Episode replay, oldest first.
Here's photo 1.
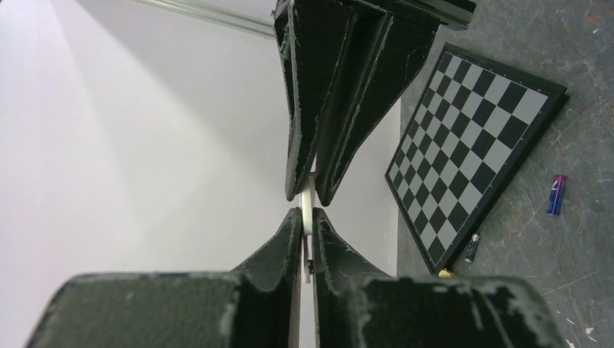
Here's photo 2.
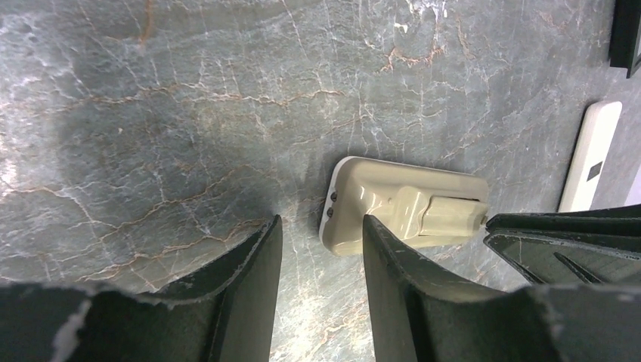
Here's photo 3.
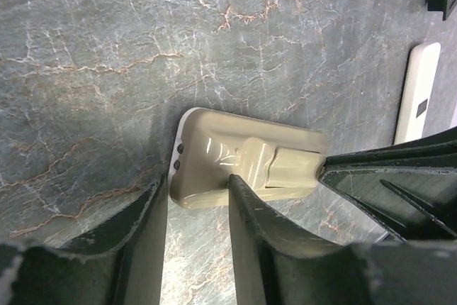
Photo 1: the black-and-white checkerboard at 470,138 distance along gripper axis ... 26.2 cm.
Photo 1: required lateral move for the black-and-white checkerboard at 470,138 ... Right.
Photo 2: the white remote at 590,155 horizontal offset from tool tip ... Right: 27.8 cm.
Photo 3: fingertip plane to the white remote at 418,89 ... 18.4 cm.
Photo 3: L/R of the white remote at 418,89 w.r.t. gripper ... Right.
